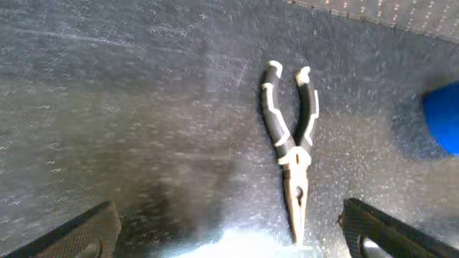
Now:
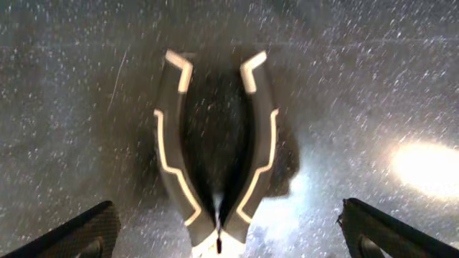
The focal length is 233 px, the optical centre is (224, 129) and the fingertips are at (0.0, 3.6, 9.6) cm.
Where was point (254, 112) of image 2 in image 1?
[308, 90]
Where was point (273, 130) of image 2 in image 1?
[316, 98]
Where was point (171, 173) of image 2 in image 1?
[274, 112]
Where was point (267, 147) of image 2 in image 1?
[315, 106]
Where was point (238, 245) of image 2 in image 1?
[308, 159]
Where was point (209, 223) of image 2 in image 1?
[292, 143]
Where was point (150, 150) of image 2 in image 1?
[256, 108]
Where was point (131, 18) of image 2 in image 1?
[249, 51]
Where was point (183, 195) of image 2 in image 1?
[279, 125]
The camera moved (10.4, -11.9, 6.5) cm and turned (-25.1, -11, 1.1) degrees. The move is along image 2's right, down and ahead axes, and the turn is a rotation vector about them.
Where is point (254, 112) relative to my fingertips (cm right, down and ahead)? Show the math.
Match in image 1: (308, 90)
Lens distortion: small
With the camera's turn undone = (308, 90) rotated by (25.1, 11, -1.1) degrees = (387, -47)
Parallax in y = -47 - 112 = -159 px
Pixels from centre = -47 - 129 = -176 px
Depth = (focal length * move down - pixels from centre * move ahead) / parallax = (233 * (-11.9) - (-176) * 6.5) / (-159) = (-2772.7 - (-1144)) / (-159) = -1628.7 / (-159) = 10.2 cm
Right of the camera = (x - centre x) * depth / focal length = (254 - 224) * 10.2 / 233 = 1.3 cm
Down from the camera = (y - centre y) * depth / focal length = (112 - 129) * 10.2 / 233 = -0.7 cm
Offset = (right, down, depth) - fingertips = (1.3, -0.7, 10.2) - (0.0, 3.6, 9.6) = (1.3, -4.3, 0.6) cm
Is that point where the fingertips would close? no
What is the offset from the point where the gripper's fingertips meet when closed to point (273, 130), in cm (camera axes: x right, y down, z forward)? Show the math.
Match in image 1: (316, 98)
Lens distortion: small
With the camera's turn undone = (316, 98) rotated by (25.1, 11, -1.1) degrees = (396, -36)
Parallax in y = -36 - 130 = -166 px
Pixels from centre = -36 - 129 = -165 px
Depth = (focal length * move down - pixels from centre * move ahead) / parallax = (233 * (-11.9) - (-165) * 6.5) / (-166) = (-2772.7 - (-1072.5)) / (-166) = -1700.2 / (-166) = 10.2 cm
Right of the camera = (x - centre x) * depth / focal length = (273 - 224) * 10.2 / 233 = 2.1 cm
Down from the camera = (y - centre y) * depth / focal length = (130 - 129) * 10.2 / 233 = 0.0 cm
Offset = (right, down, depth) - fingertips = (2.1, 0.0, 10.2) - (0.0, 3.6, 9.6) = (2.1, -3.6, 0.6) cm
Is that point where the fingertips would close? no
